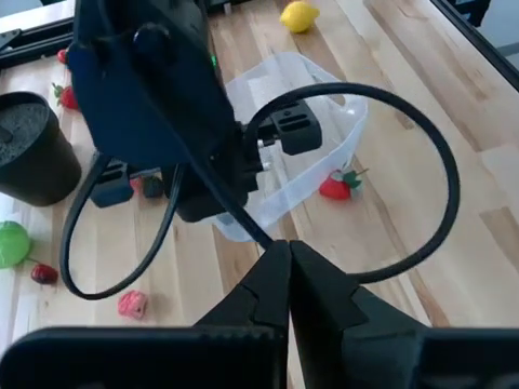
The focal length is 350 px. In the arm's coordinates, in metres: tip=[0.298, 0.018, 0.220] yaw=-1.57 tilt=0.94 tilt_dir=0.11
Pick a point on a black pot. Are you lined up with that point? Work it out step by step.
Black pot: at (39, 177)
Going straight down, the gripper lands at: (317, 366)
Offset right in the picture: about -0.286 m
Offset up in the picture: about 0.187 m
Picture right, in the arm's axes = (cos(yaw), sin(yaw)) = (cos(-1.57), sin(-1.57)) = (0.001, -1.000)
Picture up, in the arm's axes = (-sin(yaw), cos(yaw)) = (1.000, 0.001)
Move = offset right * picture right + offset up * picture up = -0.286 * (0.001, -1.000) + 0.187 * (1.000, 0.001) = (0.187, 0.286) m
Target = tip + move = (0.298, 0.018) + (0.187, 0.286) = (0.485, 0.304) m
Distance to move = sqrt(0.187^2 + 0.286^2) = 0.342 m
Lined up (within 0.02 m)? 0.342 >= 0.02, so no
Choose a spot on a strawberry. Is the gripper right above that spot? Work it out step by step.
Strawberry: at (340, 184)
Going straight down, the gripper lands at: (317, 366)
Offset right in the picture: about 0.040 m
Offset up in the picture: about 0.173 m
Picture right, in the arm's axes = (cos(yaw), sin(yaw)) = (cos(-1.57), sin(-1.57)) = (0.001, -1.000)
Picture up, in the arm's axes = (-sin(yaw), cos(yaw)) = (1.000, 0.001)
Move = offset right * picture right + offset up * picture up = 0.040 * (0.001, -1.000) + 0.173 * (1.000, 0.001) = (0.173, -0.040) m
Target = tip + move = (0.298, 0.018) + (0.173, -0.040) = (0.471, -0.022) m
Distance to move = sqrt(0.173^2 + (-0.040)^2) = 0.178 m
Lined up (within 0.02 m)? 0.178 >= 0.02, so no
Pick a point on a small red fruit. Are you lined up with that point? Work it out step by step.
Small red fruit: at (44, 275)
Going straight down, the gripper lands at: (317, 366)
Offset right in the picture: about -0.273 m
Offset up in the picture: about 0.089 m
Picture right, in the arm's axes = (cos(yaw), sin(yaw)) = (cos(-1.57), sin(-1.57)) = (0.001, -1.000)
Picture up, in the arm's axes = (-sin(yaw), cos(yaw)) = (1.000, 0.001)
Move = offset right * picture right + offset up * picture up = -0.273 * (0.001, -1.000) + 0.089 * (1.000, 0.001) = (0.089, 0.273) m
Target = tip + move = (0.298, 0.018) + (0.089, 0.273) = (0.387, 0.291) m
Distance to move = sqrt(0.089^2 + 0.273^2) = 0.287 m
Lined up (within 0.02 m)? 0.287 >= 0.02, so no
